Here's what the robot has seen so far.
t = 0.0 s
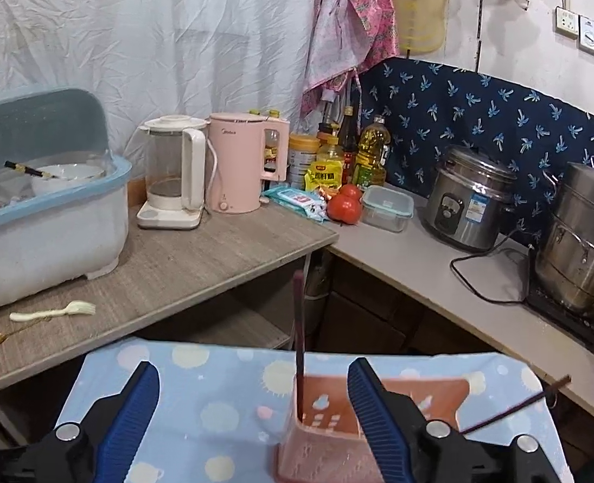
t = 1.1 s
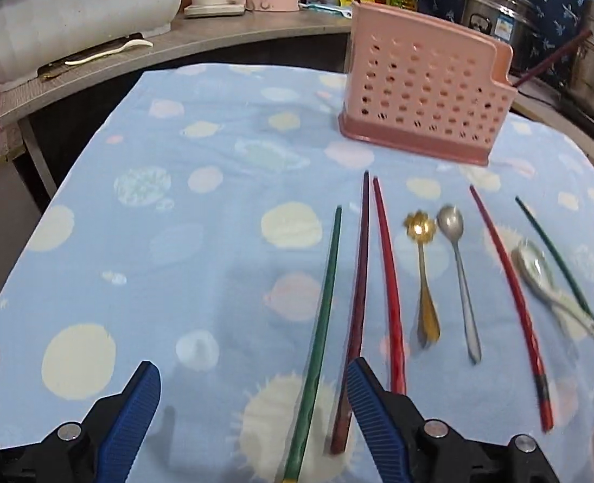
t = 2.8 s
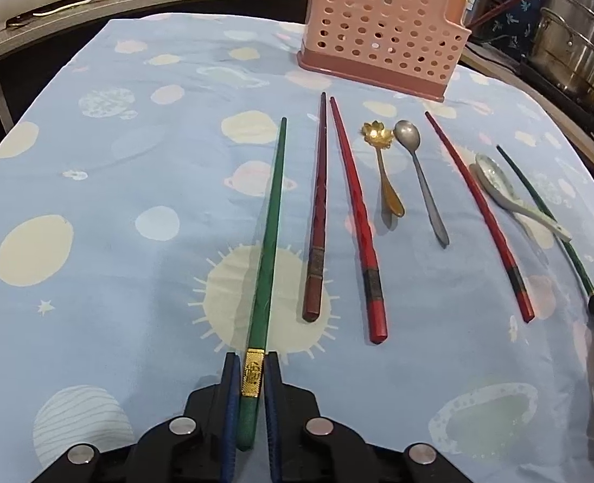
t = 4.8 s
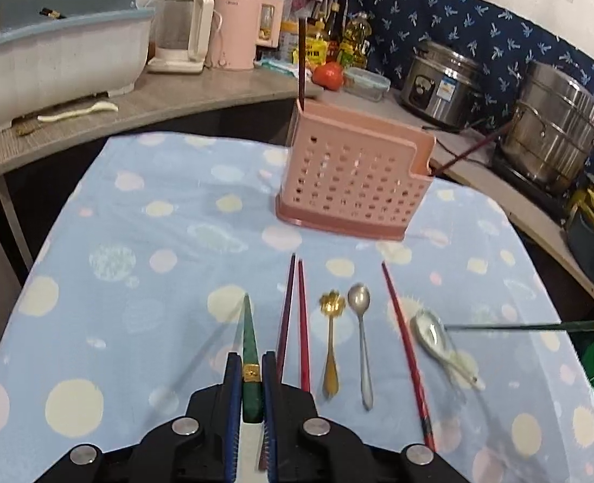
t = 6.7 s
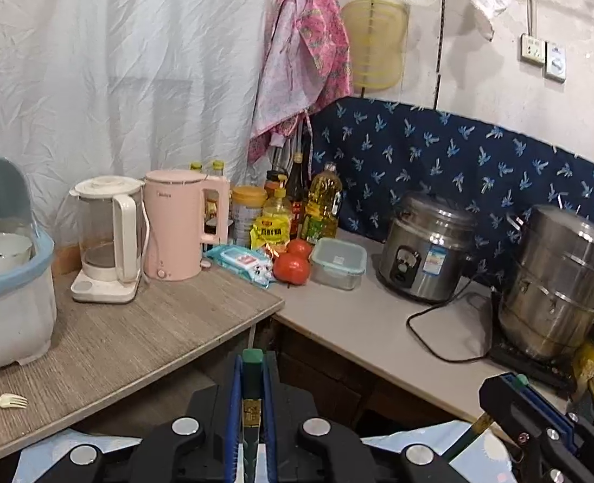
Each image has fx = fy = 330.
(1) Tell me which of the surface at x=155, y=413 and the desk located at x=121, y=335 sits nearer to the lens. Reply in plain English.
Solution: The closer one is the desk located at x=121, y=335.
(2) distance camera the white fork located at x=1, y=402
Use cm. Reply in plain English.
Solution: Roughly 28.4 centimetres from the viewpoint.
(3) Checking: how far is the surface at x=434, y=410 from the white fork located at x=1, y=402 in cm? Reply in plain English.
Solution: Looks like 76.8 centimetres.
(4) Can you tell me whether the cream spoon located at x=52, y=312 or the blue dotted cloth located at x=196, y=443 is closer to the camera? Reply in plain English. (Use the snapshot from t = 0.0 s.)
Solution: The closer one is the blue dotted cloth.
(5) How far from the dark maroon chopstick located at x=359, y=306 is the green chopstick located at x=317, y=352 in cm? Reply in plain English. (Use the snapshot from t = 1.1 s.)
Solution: That's roughly 4.3 centimetres.
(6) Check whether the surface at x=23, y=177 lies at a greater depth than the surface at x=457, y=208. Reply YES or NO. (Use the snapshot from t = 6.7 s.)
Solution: NO
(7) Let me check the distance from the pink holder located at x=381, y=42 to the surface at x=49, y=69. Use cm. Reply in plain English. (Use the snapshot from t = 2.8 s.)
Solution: approx 46.9 centimetres
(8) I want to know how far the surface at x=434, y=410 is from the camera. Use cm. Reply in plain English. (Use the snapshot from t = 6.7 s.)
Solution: That's 58.2 centimetres.
